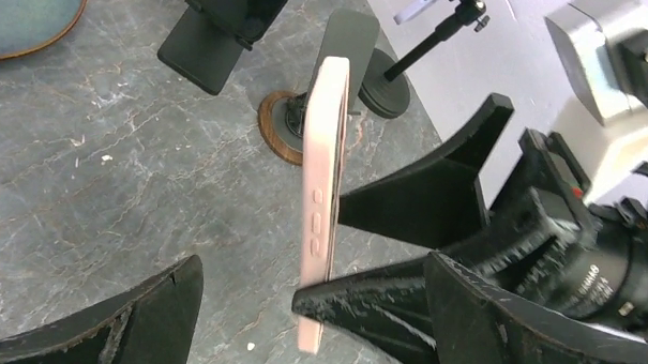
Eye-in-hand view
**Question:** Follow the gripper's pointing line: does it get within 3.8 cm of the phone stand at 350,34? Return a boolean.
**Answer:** False

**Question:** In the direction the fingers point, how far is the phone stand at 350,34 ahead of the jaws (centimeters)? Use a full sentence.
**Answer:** Along where the gripper points, the separation between its tips and the phone stand at 350,34 is 30.6 cm.

